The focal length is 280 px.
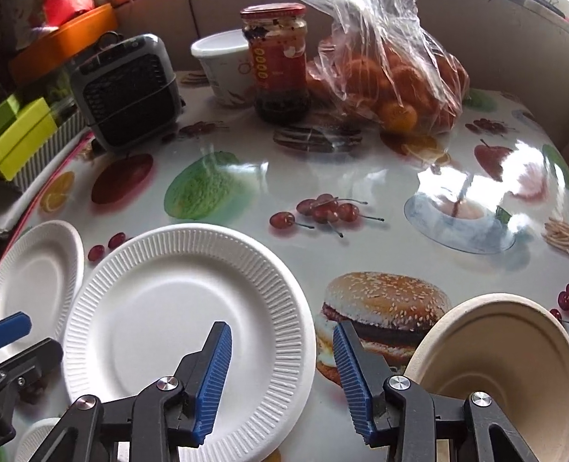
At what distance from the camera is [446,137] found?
27.7cm

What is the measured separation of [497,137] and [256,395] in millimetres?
386

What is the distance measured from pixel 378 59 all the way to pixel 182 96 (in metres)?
0.293

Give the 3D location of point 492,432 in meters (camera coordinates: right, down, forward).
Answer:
(0.057, 0.052, 0.046)

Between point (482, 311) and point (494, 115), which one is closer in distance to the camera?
point (482, 311)

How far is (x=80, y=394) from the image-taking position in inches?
4.96

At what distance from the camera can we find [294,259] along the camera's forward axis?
197 mm

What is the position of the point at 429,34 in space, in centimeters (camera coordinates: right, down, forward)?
(18.5, -25.7, 26.6)

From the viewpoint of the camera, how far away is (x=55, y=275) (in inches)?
8.02

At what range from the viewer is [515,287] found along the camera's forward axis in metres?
0.163

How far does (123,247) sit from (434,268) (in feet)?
0.754

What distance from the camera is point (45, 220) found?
261mm

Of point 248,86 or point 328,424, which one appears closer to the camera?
point 328,424

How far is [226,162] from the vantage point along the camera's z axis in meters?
0.271

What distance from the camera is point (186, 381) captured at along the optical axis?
75 mm

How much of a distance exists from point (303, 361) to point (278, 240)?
9.1cm

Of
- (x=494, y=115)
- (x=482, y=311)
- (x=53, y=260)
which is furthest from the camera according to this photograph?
(x=494, y=115)

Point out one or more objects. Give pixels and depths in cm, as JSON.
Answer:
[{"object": "table", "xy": [373, 181], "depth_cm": 23.8}]
